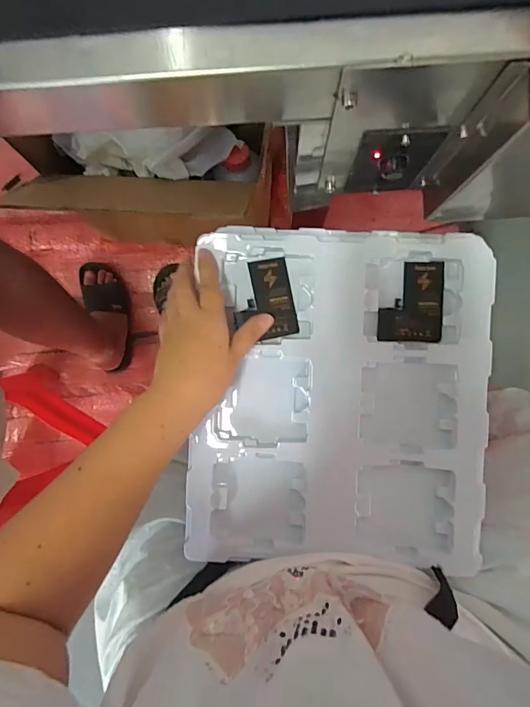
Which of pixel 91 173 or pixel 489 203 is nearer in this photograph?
pixel 489 203

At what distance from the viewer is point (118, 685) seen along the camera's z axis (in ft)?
0.663

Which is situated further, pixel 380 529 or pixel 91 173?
pixel 91 173

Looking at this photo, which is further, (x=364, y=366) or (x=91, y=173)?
(x=91, y=173)

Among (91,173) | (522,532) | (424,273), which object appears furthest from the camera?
(91,173)

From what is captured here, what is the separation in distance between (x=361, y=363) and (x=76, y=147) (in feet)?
1.907

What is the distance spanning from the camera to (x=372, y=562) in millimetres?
376

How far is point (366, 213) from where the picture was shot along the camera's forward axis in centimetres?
92.6

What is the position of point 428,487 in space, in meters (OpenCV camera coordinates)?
(0.159, 0.130, 0.396)

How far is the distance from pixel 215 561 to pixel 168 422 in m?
0.169

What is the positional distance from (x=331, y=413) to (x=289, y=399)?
0.140 ft

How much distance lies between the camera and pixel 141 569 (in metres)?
0.428

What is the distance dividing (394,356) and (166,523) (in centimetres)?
30.3

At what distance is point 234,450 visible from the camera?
0.400 meters

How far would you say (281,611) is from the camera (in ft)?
0.799

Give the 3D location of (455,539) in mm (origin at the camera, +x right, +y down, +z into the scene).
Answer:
(181, 177, 391)

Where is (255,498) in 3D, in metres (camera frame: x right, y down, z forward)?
(-0.009, 0.143, 0.402)

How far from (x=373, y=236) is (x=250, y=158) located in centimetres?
39.5

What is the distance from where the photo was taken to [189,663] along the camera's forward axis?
0.202 meters

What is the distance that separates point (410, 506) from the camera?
0.399 meters

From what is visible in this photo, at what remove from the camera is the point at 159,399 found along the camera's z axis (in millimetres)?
322

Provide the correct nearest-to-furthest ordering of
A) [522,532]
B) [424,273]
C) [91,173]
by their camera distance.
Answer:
[424,273] → [522,532] → [91,173]

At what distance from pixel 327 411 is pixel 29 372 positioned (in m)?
0.894
